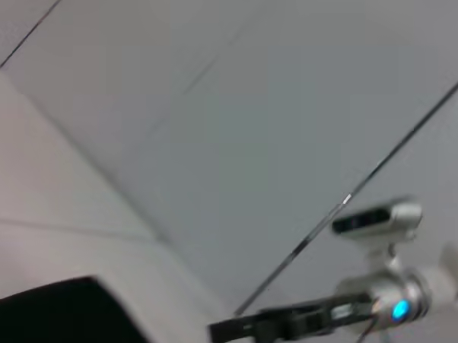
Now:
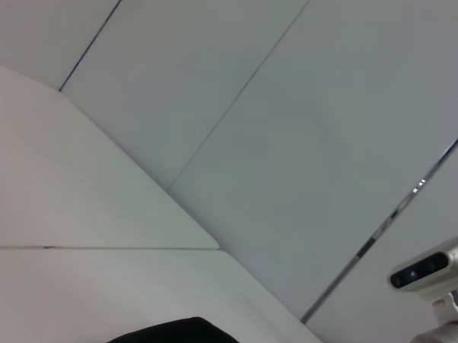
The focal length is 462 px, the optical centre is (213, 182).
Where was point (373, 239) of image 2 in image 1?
[307, 241]
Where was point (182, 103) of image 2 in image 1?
[129, 91]
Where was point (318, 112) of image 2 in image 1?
[264, 111]
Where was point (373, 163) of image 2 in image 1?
[312, 164]
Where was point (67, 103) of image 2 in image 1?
[7, 80]
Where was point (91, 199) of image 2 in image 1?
[22, 176]
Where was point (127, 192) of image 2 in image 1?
[63, 174]
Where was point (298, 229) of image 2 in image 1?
[236, 225]
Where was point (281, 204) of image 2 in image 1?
[222, 200]
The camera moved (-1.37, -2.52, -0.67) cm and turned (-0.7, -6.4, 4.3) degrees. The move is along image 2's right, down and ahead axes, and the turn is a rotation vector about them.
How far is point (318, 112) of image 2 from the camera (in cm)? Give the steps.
In image 1: (264, 111)
Lens distortion: small
Without the rotation = (264, 111) rotated by (0.7, 6.4, -4.3) degrees = (311, 98)
Parallax in y = 98 - 112 = -14 px
Pixels from centre = 98 - 182 = -84 px
Depth = (focal length * move down - pixels from centre * move ahead) / parallax = (462 * (-2.52) - (-84) * (-0.67)) / (-14) = (-1164.24 - 56.28) / (-14) = -1220.52 / (-14) = 87.2 cm
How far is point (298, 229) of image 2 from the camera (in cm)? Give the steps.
In image 1: (236, 225)
Lens distortion: small
Without the rotation = (236, 225) rotated by (0.7, 6.4, -4.3) degrees = (291, 216)
Parallax in y = 216 - 229 = -13 px
Pixels from centre = 216 - 182 = 34 px
Depth = (focal length * move down - pixels from centre * move ahead) / parallax = (462 * (-2.52) - 34 * (-0.67)) / (-13) = (-1164.24 - (-22.78)) / (-13) = -1141.46 / (-13) = 87.8 cm
